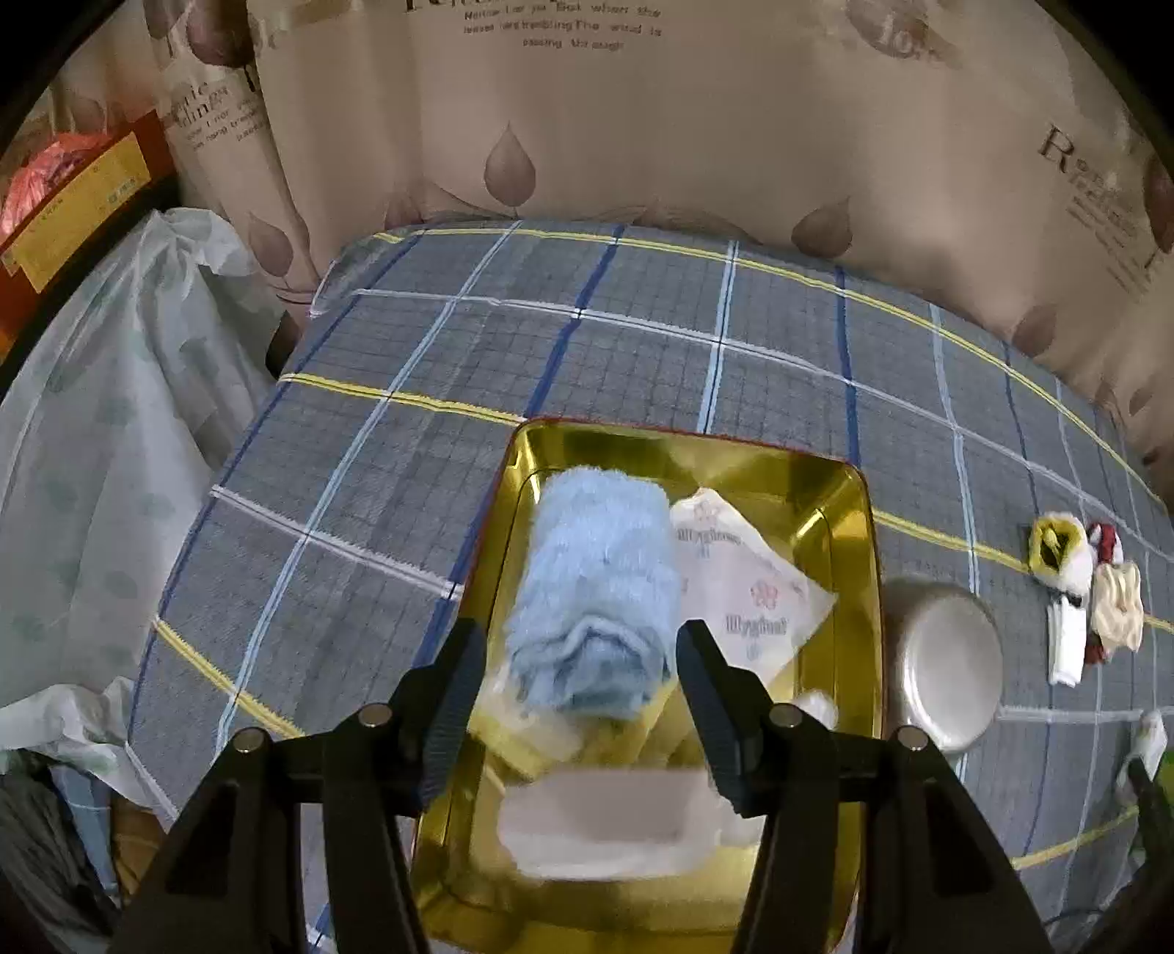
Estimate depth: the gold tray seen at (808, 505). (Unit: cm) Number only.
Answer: 22.8
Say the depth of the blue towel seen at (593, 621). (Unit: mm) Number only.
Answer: 140
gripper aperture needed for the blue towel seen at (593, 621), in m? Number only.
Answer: 0.061
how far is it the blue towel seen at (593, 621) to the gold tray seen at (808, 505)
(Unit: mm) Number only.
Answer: 156
